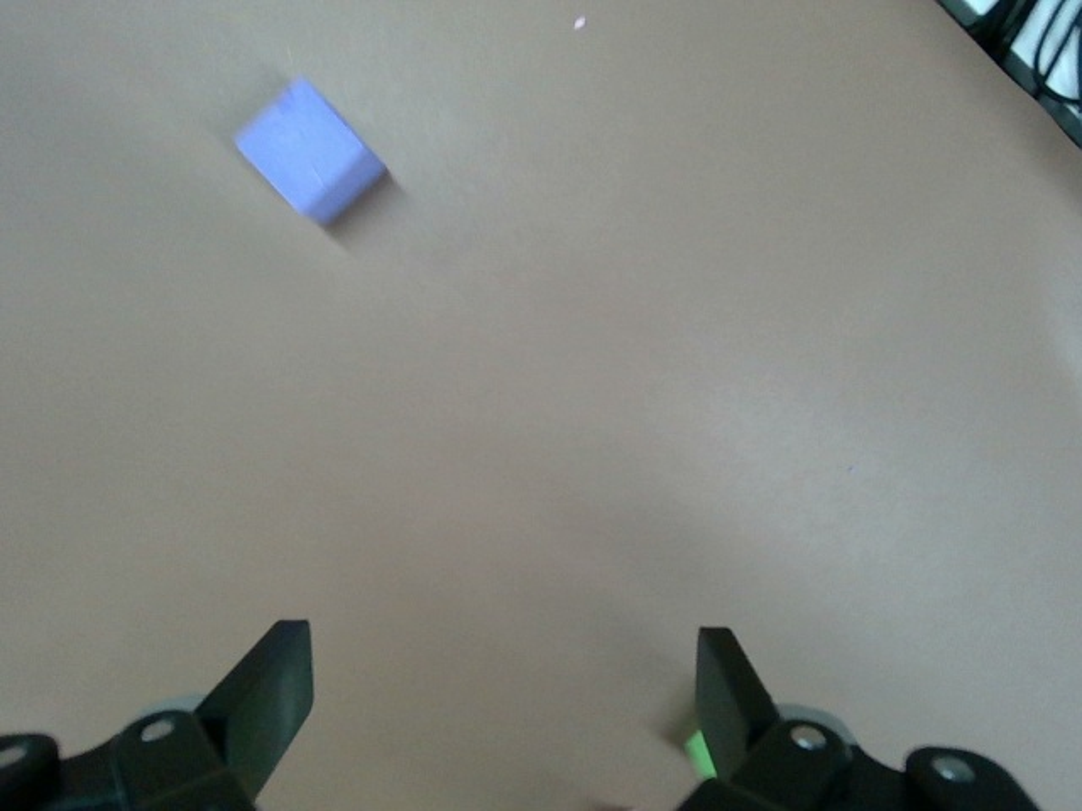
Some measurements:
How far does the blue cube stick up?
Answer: 6.0 centimetres.
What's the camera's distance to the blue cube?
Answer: 41.5 centimetres.
